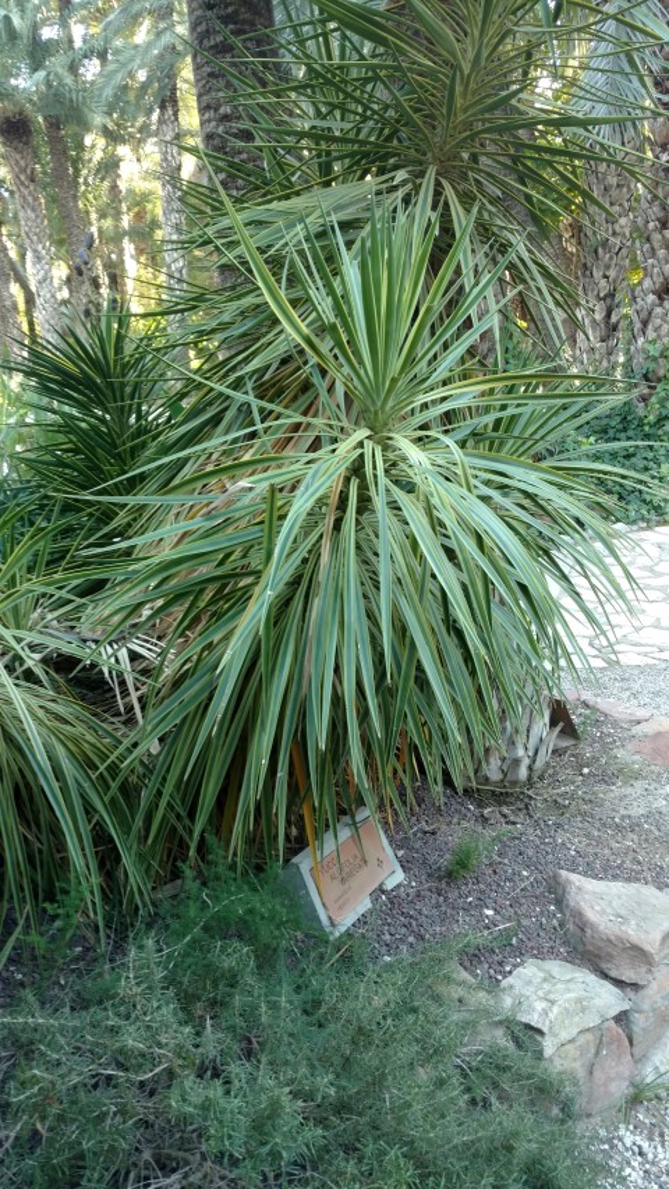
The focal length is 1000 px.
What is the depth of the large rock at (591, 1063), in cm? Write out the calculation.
Endpoints: (576, 1036), (617, 1105)
Physical size ≈ 18.7 cm
Size in the image = √((617 − 576)² + (1105 − 1036)²) = 80 px
Depth = focal length × physical size ÷ size in the image = 1000 × 18.7 ÷ 80 = 233.8 cm
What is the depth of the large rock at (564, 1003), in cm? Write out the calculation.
Endpoints: (527, 960), (591, 1029)
Physical size ≈ 21.8 cm
Size in the image = √((591 − 527)² + (1029 − 960)²) = 94 px
Depth = focal length × physical size ÷ size in the image = 1000 × 21.8 ÷ 94 = 231.9 cm
